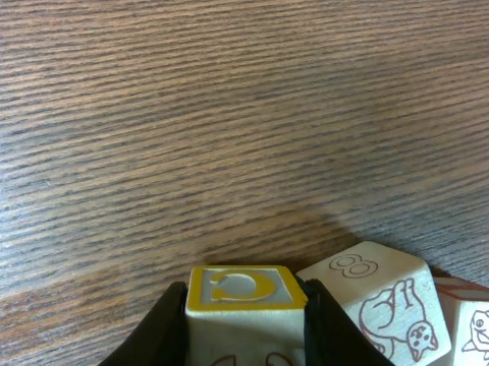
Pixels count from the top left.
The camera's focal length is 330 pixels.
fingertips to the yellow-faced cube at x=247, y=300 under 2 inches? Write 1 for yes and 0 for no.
1
